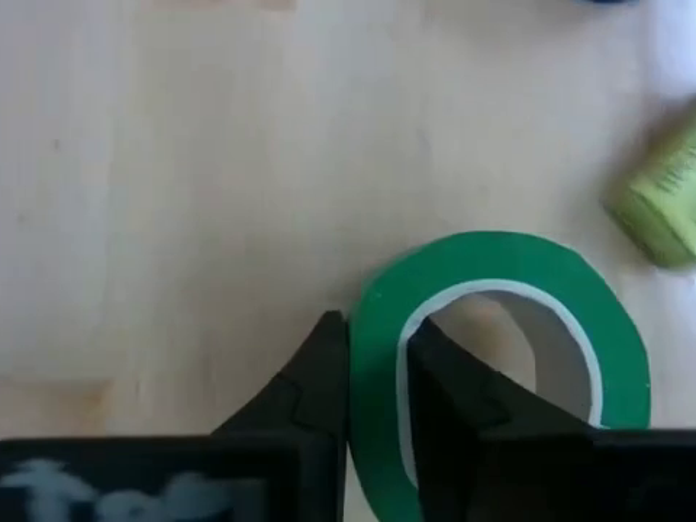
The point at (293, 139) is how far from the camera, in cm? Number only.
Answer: 12.2
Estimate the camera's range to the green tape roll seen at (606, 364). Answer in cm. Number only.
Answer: 9.6
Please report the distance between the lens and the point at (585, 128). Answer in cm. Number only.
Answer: 13.6
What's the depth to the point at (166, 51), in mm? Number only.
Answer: 117
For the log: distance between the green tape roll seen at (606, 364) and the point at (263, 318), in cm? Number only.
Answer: 7.7
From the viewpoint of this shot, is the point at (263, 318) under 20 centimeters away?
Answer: Yes.
